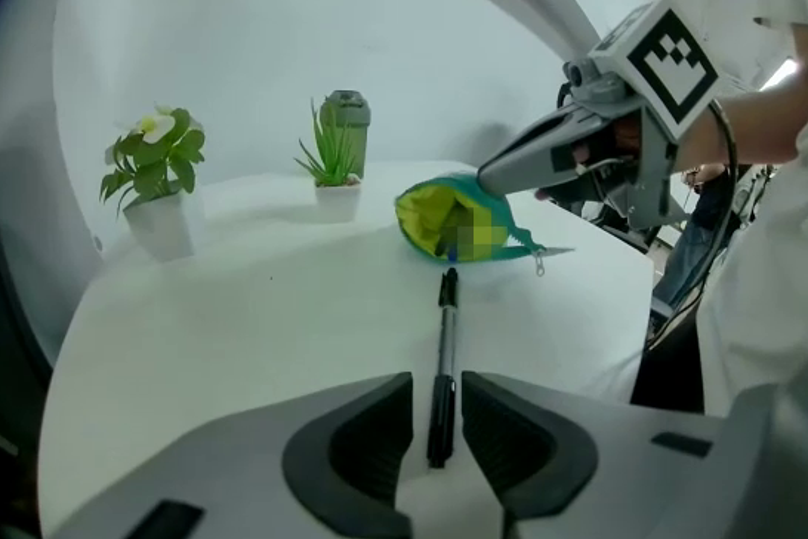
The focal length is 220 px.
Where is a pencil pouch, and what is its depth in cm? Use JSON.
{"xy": [458, 221], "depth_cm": 20.2}
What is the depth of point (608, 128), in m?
0.109
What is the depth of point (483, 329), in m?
0.159
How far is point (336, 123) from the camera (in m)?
0.303
